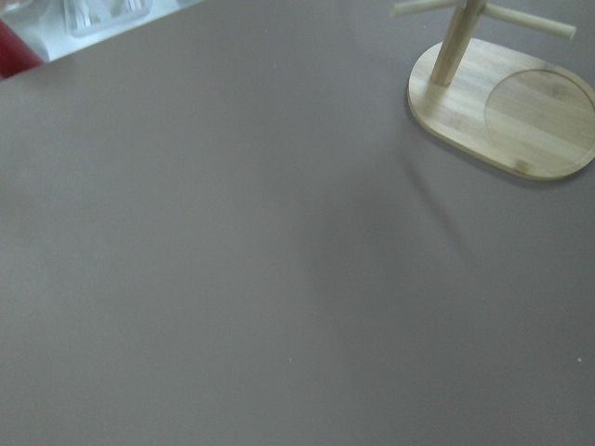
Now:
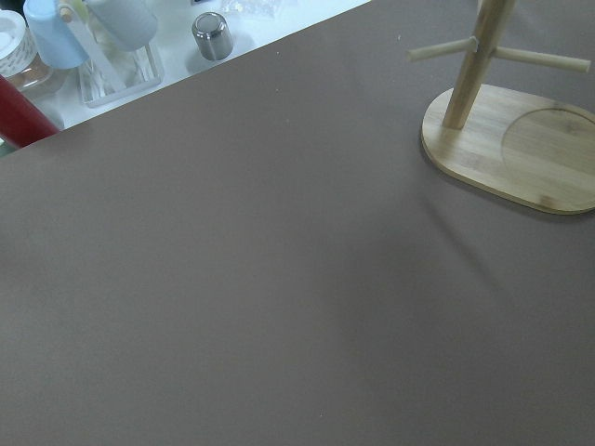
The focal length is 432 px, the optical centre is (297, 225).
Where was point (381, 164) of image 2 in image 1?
[365, 118]
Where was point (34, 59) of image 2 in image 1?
out of view
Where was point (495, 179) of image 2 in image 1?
[474, 140]
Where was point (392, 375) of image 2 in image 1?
[357, 322]
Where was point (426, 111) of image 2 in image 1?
[414, 65]
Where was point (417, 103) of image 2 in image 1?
[407, 56]
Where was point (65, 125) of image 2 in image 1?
[50, 57]
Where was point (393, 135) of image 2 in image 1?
[380, 88]
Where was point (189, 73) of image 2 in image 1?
[178, 5]
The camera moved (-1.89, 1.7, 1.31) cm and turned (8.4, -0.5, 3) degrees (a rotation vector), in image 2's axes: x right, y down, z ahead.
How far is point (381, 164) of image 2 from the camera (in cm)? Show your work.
Same point in image 1: (365, 118)
Lens distortion: small
Corrected for the turn = (365, 118) rotated by (-8.4, 0.5, -3) degrees = (363, 180)
Disparity in x = 363 - 381 = -18 px
Pixels from centre = 363 - 297 = 66 px
Depth = (focal length * move right - pixels from centre * move ahead) / disparity = (432 * (-1.89) - 66 * 1.31) / (-18) = (-816.48 - 86.46) / (-18) = -902.94 / (-18) = 50.2 cm
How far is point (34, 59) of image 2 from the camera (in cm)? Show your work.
Same point in image 1: out of view, so can't triangulate
Estimated depth ≈ 69.6 cm
